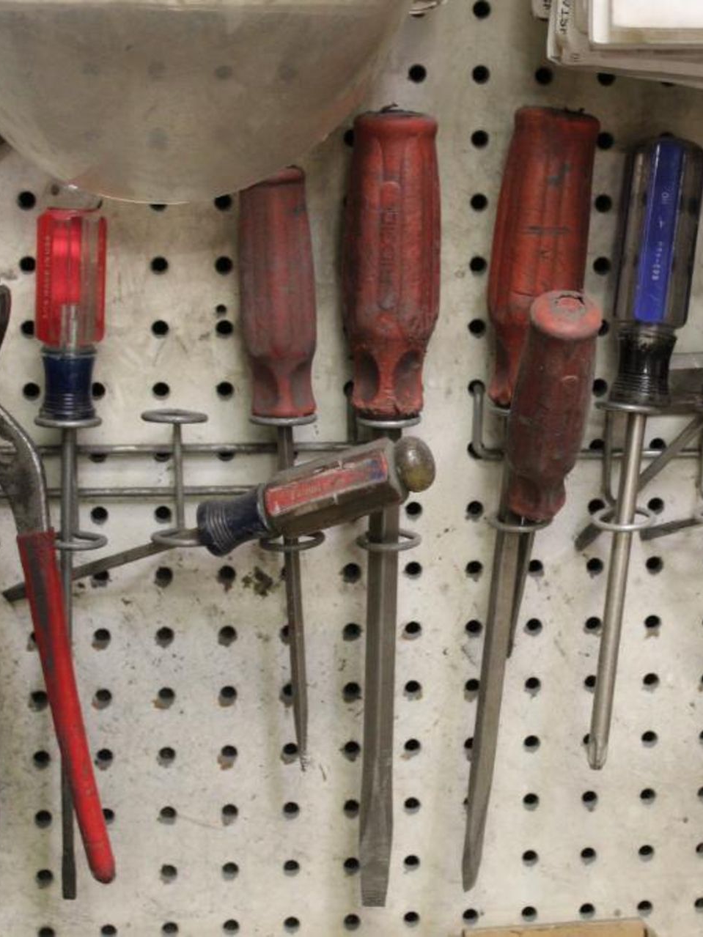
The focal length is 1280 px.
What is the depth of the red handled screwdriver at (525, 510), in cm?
67.5
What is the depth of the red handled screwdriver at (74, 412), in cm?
68.5
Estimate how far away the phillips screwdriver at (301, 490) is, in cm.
64.2
